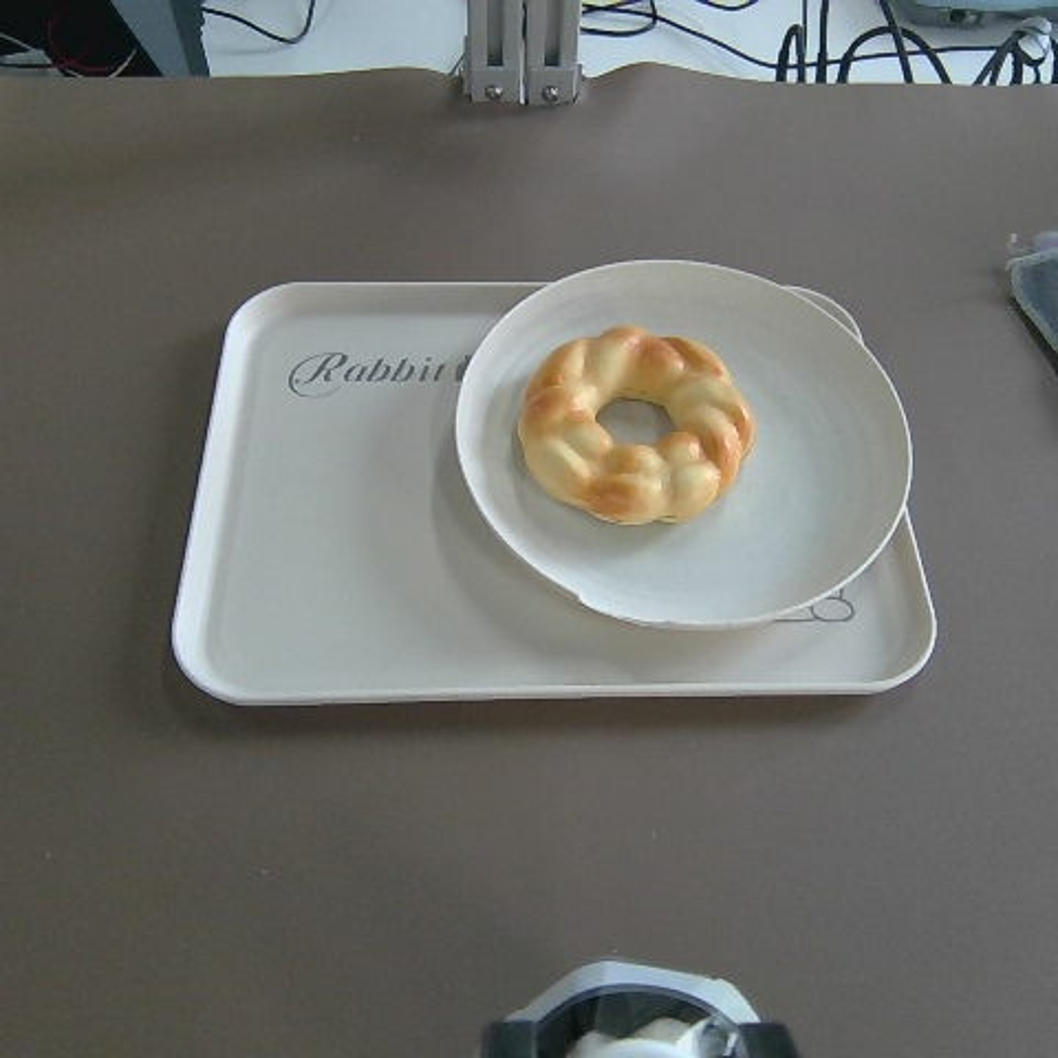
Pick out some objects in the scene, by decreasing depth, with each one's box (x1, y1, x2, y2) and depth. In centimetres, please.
- white round plate: [456, 260, 913, 628]; 46.1 cm
- white rectangular tray: [172, 282, 937, 705]; 43.6 cm
- braided bread ring: [518, 326, 754, 525]; 43.4 cm

